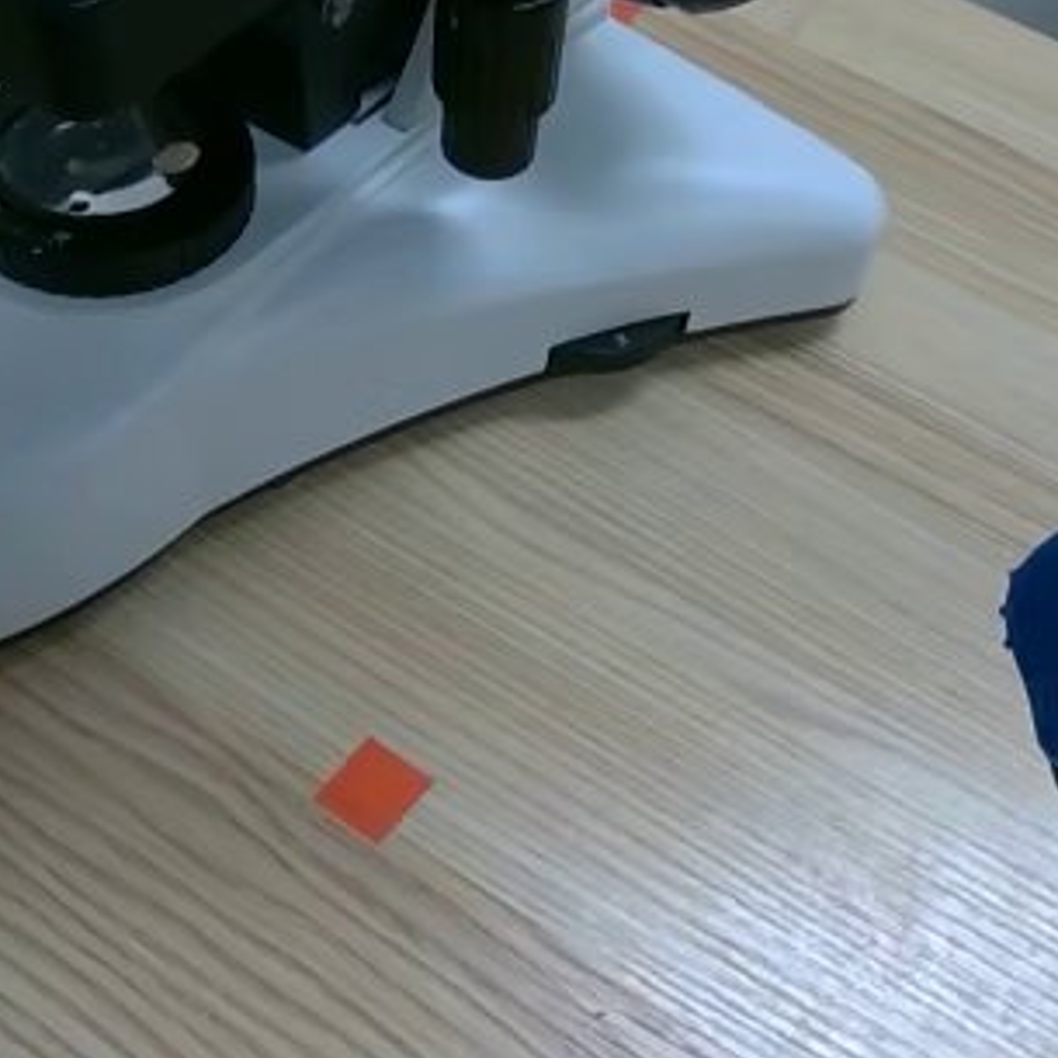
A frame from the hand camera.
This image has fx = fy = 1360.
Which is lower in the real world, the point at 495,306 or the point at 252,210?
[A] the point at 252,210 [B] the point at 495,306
B
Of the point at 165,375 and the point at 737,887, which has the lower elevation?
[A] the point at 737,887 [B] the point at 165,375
A
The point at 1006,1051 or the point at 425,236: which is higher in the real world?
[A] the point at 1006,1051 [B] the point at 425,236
B
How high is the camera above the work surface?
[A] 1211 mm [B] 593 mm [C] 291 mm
C
